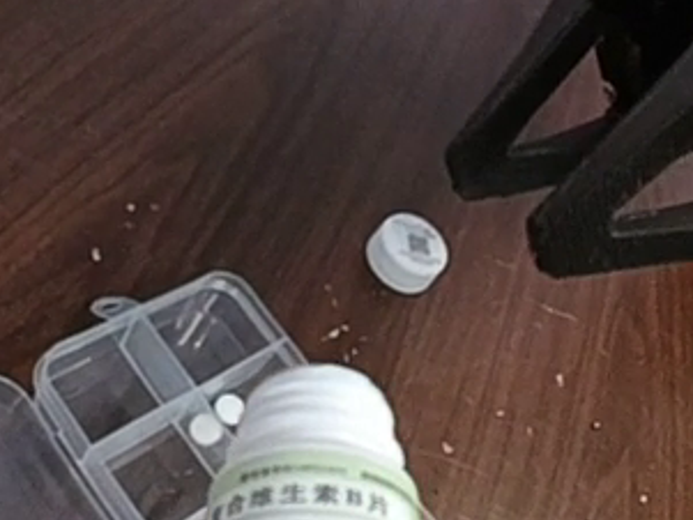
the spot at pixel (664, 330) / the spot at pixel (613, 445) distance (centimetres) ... 8.1
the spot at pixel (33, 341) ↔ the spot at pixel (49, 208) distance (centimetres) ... 4.4
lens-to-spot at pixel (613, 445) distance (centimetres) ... 26.9
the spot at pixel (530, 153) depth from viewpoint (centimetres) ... 19.2
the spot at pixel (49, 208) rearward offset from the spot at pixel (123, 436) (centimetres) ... 4.1
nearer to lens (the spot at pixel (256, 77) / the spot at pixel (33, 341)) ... spot at pixel (33, 341)
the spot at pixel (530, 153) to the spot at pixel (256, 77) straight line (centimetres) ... 13.6
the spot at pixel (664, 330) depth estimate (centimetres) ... 32.6
